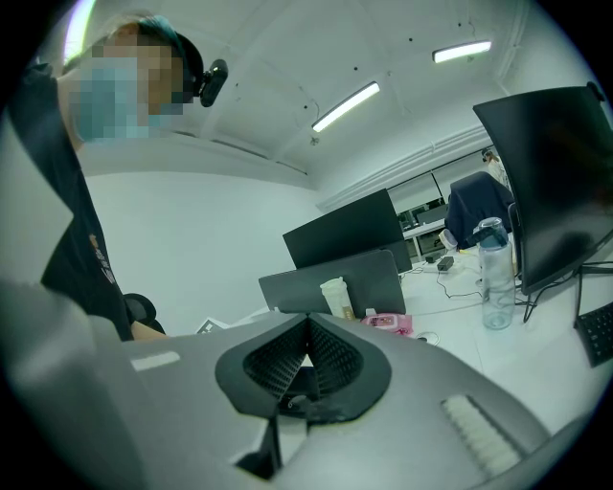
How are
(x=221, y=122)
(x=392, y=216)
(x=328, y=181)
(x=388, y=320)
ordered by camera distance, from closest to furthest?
(x=388, y=320) → (x=392, y=216) → (x=221, y=122) → (x=328, y=181)

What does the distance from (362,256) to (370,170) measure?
10.014 ft

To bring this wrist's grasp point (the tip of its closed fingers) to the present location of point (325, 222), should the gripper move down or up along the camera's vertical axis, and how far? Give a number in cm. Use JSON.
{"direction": "up", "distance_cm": 15.2}

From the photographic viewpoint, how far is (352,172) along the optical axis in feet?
10.031

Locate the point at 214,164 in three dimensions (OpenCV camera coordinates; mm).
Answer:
(-1510, -1245, 1875)

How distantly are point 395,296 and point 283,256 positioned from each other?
1949 millimetres

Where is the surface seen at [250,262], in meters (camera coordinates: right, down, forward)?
(-0.779, 0.263, 1.814)

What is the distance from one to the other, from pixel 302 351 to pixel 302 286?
590mm

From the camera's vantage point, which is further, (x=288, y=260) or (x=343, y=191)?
(x=343, y=191)

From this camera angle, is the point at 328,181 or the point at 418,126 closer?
the point at 418,126

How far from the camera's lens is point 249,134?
2.309 m

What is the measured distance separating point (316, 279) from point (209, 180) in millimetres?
2144

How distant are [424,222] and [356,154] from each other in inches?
80.96

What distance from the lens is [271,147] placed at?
2832mm

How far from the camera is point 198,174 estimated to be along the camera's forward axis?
164.5cm

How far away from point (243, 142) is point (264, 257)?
7.911 feet

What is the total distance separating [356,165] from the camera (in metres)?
2.961

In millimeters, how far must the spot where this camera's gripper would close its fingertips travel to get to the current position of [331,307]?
428

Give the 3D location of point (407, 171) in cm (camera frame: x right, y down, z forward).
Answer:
(192.8, -140.3, 236.6)

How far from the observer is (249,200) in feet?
7.051

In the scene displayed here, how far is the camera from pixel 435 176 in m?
2.280

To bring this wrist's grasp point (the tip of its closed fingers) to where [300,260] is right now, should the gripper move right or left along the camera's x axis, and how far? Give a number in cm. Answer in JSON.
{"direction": "left", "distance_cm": 4.8}

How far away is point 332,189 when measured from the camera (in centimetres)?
347.1

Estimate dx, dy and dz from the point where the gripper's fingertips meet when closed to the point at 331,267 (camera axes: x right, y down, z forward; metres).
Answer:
(0.093, 0.043, 0.445)

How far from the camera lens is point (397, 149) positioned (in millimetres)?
2352

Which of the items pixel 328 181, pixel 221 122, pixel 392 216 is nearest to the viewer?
pixel 392 216

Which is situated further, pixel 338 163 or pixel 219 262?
pixel 338 163
